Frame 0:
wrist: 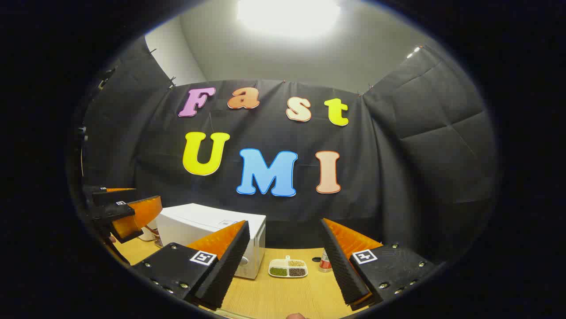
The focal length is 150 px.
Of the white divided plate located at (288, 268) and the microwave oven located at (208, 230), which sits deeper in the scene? the white divided plate
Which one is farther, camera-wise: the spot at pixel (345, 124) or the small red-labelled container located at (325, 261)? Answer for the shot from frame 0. the spot at pixel (345, 124)
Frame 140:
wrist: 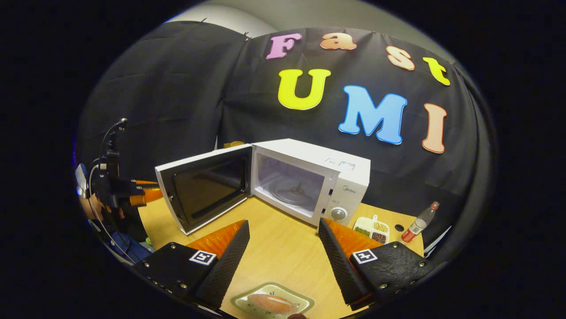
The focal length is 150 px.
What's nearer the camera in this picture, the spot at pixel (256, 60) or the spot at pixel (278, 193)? the spot at pixel (278, 193)
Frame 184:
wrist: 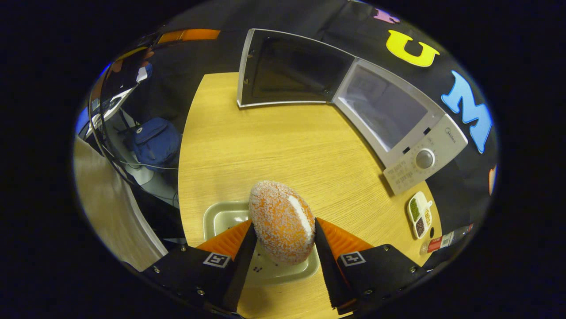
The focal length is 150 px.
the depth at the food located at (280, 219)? 115 millimetres
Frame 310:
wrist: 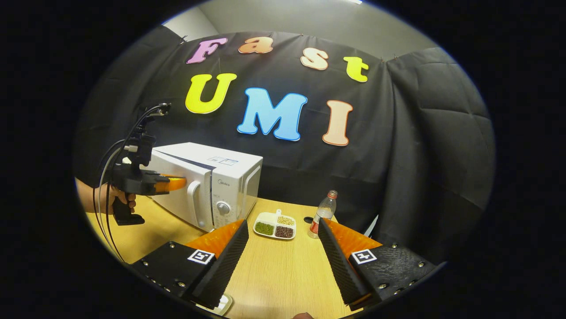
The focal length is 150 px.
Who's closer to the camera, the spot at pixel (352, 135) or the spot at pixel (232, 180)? the spot at pixel (232, 180)
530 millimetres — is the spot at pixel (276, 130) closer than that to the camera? nope
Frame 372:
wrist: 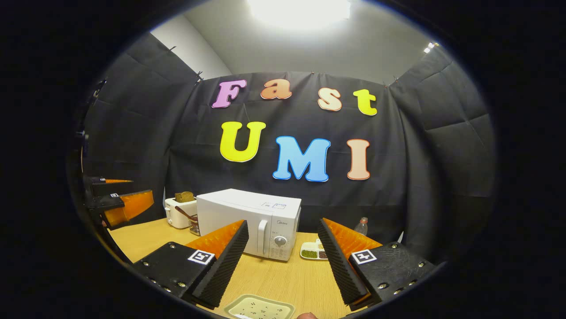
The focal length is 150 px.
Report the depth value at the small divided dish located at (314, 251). 501 millimetres
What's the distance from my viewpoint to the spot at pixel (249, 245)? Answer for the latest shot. 438 millimetres
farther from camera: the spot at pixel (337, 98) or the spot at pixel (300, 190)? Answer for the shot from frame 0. the spot at pixel (337, 98)
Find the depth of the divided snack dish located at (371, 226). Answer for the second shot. 425 millimetres
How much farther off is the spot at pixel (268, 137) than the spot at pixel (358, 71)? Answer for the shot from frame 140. 395 millimetres
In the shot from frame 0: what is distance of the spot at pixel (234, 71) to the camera 2043 millimetres
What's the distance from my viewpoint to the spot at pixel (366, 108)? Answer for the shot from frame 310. 689 millimetres
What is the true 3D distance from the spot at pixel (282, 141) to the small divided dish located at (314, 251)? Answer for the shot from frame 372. 729 millimetres
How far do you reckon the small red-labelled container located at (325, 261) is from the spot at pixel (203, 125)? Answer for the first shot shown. 1160 millimetres
